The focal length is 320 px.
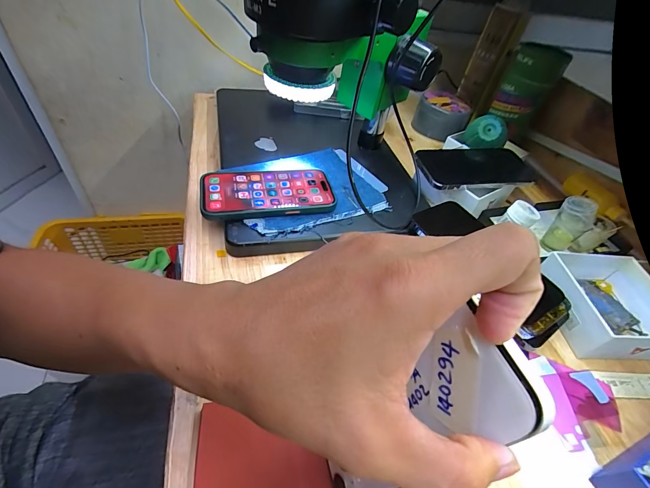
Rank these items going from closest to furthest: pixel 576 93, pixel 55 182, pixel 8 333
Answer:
pixel 8 333 < pixel 576 93 < pixel 55 182

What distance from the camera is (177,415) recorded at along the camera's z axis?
235 millimetres

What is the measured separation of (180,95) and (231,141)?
29.8 cm

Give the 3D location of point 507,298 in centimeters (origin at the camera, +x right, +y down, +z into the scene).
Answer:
(6.7, 2.0, 11.7)

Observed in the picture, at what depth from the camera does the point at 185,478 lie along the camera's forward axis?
0.21 meters

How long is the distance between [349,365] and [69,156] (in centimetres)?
82.3

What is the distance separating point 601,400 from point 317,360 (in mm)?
316

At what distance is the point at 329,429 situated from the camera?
0.345ft

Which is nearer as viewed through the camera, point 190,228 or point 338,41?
point 338,41

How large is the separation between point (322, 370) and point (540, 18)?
0.83m

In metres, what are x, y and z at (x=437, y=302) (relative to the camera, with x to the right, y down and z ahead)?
(0.036, 0.019, 0.102)

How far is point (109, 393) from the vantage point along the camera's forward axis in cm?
34.3

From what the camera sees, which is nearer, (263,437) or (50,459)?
(263,437)

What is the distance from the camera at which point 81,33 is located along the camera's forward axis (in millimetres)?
521

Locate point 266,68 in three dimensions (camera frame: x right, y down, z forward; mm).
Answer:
(-58, -174, 318)

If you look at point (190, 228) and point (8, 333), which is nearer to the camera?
point (8, 333)

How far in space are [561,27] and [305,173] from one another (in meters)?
0.68

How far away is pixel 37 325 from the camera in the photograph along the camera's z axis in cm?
18.4

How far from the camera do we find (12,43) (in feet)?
1.70

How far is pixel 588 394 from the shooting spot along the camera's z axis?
28.4cm

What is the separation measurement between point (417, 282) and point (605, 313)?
36.9 centimetres

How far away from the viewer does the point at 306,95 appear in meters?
0.30

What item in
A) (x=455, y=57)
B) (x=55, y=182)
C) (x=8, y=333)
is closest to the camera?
(x=8, y=333)
